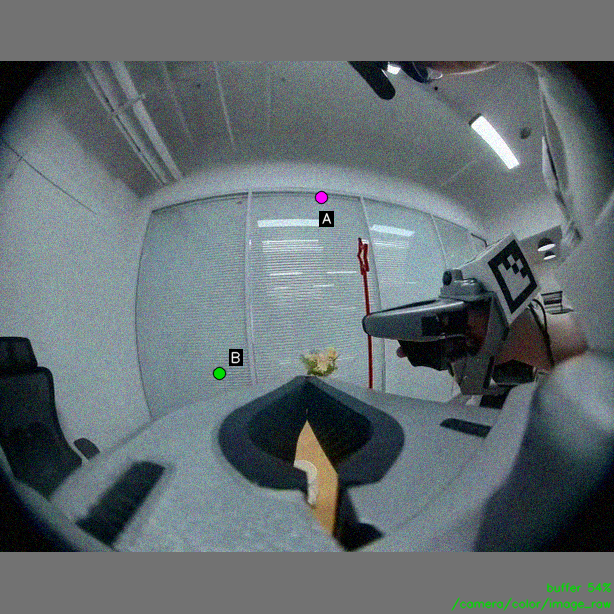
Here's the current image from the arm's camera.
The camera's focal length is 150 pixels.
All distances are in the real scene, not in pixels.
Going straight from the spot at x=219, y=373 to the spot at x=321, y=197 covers 177.8 centimeters.
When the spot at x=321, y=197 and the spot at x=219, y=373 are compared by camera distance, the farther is the spot at x=321, y=197.
